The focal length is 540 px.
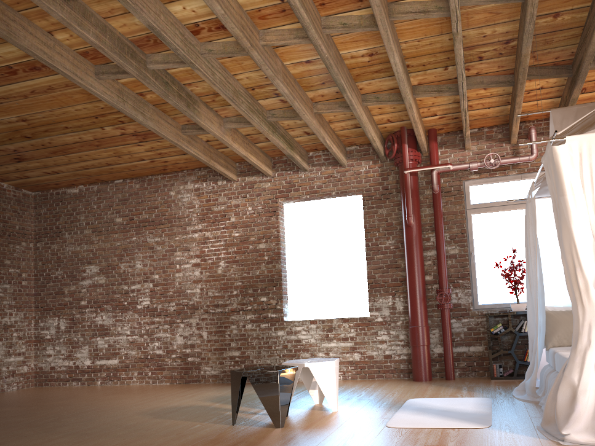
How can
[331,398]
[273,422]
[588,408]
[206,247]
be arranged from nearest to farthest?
[588,408] < [273,422] < [331,398] < [206,247]

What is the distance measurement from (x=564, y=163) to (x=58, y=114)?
5646 millimetres

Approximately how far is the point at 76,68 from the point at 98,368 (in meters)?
5.33

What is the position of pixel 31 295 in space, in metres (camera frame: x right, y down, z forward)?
(-4.55, 1.26, 9.49)

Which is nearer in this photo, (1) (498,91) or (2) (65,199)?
(1) (498,91)

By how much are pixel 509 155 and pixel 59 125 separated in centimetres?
583

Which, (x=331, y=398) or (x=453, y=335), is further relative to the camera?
(x=453, y=335)

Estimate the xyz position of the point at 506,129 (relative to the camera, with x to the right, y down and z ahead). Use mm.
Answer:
(2825, -1259, 7327)

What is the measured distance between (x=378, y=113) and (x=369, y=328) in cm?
293

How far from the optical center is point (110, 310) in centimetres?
897

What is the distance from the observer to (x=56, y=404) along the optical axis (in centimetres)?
690

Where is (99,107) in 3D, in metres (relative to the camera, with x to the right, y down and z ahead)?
(-2.30, -1.34, 6.56)

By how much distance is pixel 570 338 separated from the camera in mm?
5221

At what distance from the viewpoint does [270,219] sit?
827 centimetres

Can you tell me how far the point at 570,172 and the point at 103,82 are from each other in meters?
4.47

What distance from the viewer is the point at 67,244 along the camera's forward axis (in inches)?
371

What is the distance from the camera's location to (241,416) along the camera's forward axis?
5.18m

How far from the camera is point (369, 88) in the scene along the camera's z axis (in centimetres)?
624

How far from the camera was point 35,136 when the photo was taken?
7355mm

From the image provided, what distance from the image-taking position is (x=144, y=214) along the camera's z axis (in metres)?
9.03

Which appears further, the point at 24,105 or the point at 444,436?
the point at 24,105

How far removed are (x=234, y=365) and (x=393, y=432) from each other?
4.41 meters

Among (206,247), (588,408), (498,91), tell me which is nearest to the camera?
(588,408)
